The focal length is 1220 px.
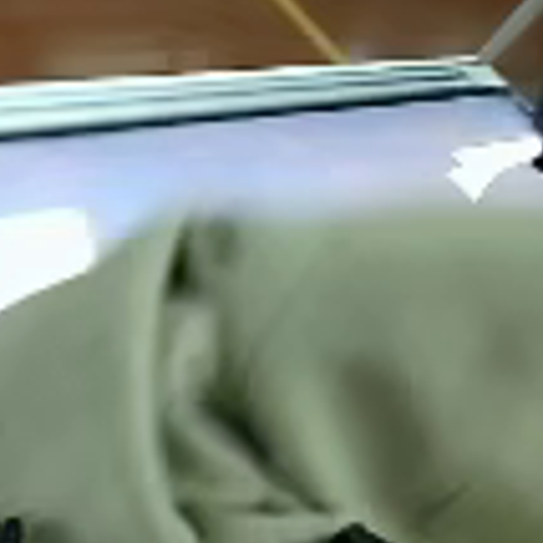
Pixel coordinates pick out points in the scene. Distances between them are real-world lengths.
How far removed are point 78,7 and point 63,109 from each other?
1.807 meters

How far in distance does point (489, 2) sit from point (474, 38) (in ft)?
0.869

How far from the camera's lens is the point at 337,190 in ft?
3.927

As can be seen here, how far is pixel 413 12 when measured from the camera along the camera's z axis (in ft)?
11.363

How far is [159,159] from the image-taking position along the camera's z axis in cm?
113.2

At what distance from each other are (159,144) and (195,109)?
0.271 feet

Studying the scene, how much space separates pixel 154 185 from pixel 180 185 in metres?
0.026

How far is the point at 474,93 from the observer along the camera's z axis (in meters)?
1.448

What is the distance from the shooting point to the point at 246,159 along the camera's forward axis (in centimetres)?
118.2

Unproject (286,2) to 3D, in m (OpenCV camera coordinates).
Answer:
(0.037, -0.700, 3.240)

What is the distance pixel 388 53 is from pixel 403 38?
0.397 ft

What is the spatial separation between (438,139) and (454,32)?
86.33 inches

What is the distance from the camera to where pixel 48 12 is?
2799 millimetres

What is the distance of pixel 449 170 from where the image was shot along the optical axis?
4.246 feet

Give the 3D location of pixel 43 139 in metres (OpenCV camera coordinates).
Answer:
(-0.206, -0.120, 1.093)

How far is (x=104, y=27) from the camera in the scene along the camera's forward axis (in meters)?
2.830

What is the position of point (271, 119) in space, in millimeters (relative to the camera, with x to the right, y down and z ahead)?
(-1, -154, 1254)

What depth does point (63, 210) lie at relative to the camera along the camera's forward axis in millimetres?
1027
